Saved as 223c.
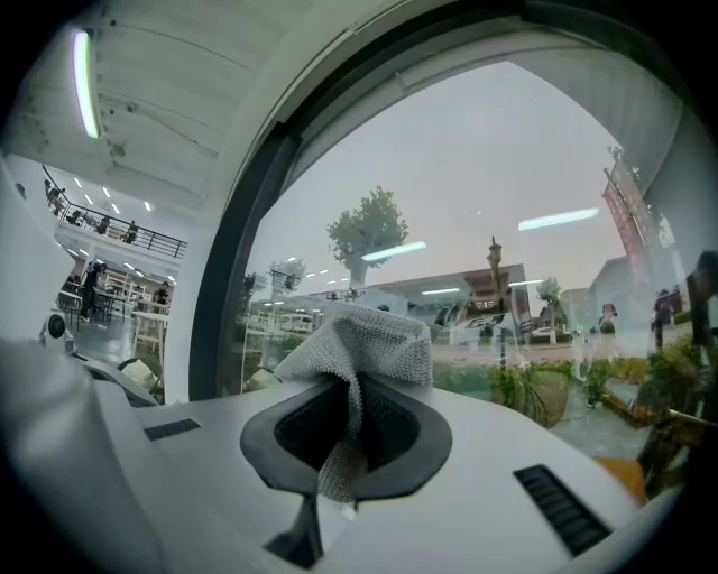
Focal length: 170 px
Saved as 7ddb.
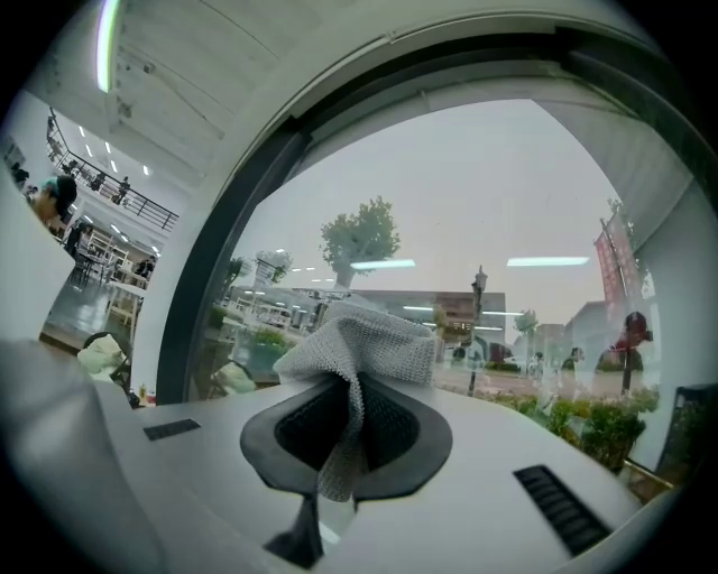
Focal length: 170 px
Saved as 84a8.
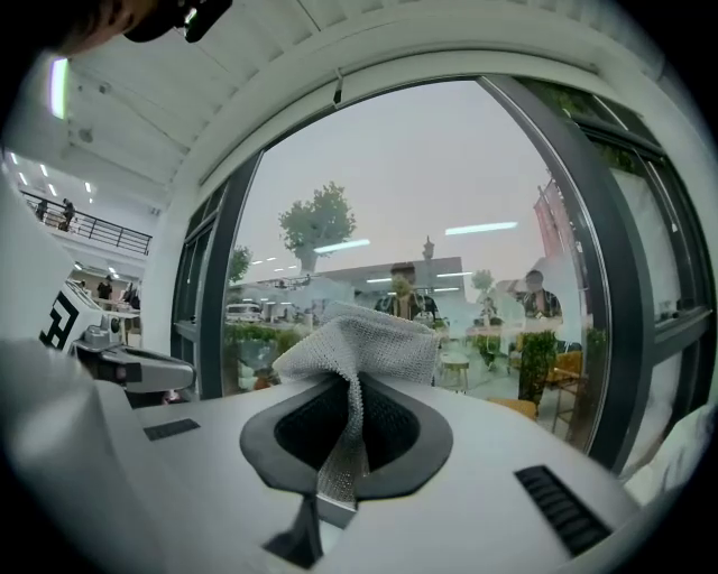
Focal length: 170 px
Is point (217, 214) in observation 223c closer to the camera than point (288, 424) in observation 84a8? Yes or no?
no

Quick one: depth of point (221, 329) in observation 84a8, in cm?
~79.0 cm

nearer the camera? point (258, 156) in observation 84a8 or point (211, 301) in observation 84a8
point (211, 301) in observation 84a8

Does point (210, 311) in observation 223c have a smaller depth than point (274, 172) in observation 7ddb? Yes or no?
yes

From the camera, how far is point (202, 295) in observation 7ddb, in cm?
~55.2 cm

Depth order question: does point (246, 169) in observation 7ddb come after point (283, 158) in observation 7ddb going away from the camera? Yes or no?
no

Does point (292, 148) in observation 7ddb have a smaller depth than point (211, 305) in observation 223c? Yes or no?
no

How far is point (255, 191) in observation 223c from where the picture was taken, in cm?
~75.7 cm

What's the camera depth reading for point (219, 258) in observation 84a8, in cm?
~81.0 cm

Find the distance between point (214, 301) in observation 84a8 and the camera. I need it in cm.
~77.4 cm

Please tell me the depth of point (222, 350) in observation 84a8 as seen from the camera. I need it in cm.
~77.5 cm

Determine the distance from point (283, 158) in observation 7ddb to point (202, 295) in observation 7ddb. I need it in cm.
~87.1 cm

